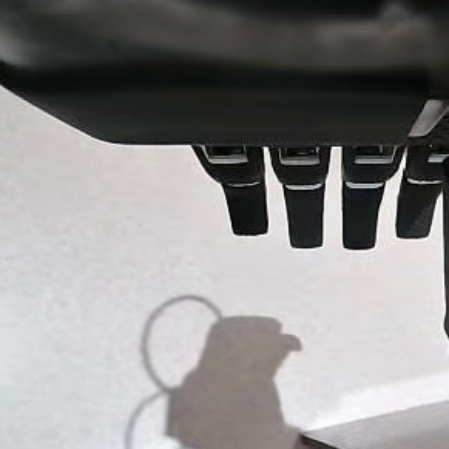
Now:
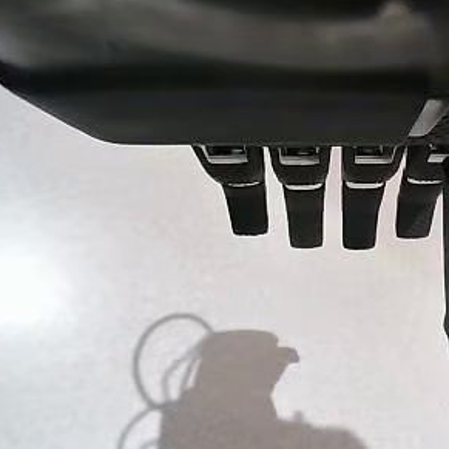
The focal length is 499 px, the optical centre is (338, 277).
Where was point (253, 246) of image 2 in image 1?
[103, 173]
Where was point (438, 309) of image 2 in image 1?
hidden
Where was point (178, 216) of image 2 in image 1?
[12, 168]
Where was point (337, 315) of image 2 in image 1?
[211, 213]
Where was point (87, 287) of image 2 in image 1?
out of view
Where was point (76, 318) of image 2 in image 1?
out of view
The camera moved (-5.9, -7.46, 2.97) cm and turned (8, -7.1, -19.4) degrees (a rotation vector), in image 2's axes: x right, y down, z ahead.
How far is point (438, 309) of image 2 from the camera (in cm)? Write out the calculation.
Same point in image 1: hidden, so can't triangulate
Estimated depth ≈ 65.4 cm
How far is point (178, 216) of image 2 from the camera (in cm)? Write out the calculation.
Same point in image 1: (12, 168)
Lens distortion: small
Without the rotation = (12, 168) rotated by (-8, 7.1, 19.4) degrees = (139, 161)
Shift in y = 161 − 216 = -55 px
Pixels from centre = 161 − 277 = -116 px
Depth = (focal length × move down − pixels from centre × move ahead) / shift = (499 × (-7.46) − (-116) × 2.97) / (-55) = (-3722.54 − (-344.52)) / (-55) = -3378.02 / (-55) = 61.4 cm
